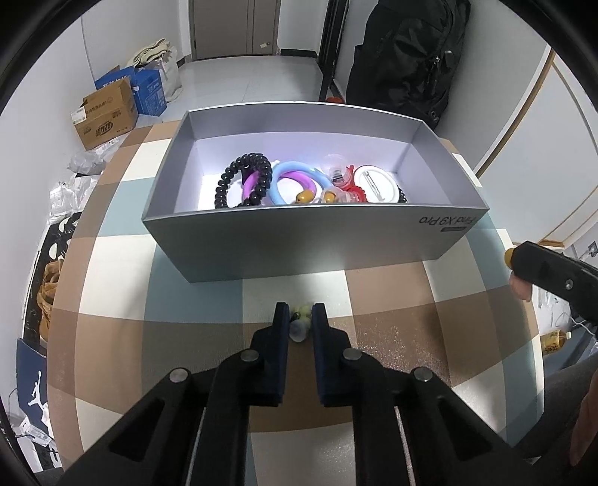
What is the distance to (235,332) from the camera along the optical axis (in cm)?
12.0

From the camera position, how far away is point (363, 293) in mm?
139

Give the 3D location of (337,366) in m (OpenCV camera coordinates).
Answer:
(0.014, 0.040, 0.075)

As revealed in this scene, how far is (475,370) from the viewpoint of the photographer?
0.374 feet

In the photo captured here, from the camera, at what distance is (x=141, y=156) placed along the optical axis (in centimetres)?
18.1

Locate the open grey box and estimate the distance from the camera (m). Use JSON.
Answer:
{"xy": [299, 239], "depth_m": 0.105}

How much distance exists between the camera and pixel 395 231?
11.0 centimetres

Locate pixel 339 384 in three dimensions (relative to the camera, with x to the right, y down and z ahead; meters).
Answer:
(0.014, 0.043, 0.067)

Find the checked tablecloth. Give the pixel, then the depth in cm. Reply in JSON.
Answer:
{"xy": [392, 299], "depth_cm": 13.8}

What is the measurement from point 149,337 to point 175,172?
3.85 inches

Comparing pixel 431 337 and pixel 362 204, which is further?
pixel 431 337

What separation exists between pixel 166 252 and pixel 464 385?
20.1cm

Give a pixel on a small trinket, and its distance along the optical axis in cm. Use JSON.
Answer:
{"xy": [301, 317], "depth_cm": 12.4}

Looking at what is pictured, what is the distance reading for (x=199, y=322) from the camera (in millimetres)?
120

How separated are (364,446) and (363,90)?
55.1 cm

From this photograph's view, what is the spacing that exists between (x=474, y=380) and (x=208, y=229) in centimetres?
19.3

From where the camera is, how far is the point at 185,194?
129 mm

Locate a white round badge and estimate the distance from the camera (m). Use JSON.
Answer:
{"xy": [376, 183], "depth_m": 0.169}

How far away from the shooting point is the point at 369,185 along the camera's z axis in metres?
0.167

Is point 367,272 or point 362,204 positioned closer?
point 362,204

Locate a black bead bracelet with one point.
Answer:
(245, 180)

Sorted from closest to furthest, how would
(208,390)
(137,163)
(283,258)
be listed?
(208,390)
(283,258)
(137,163)
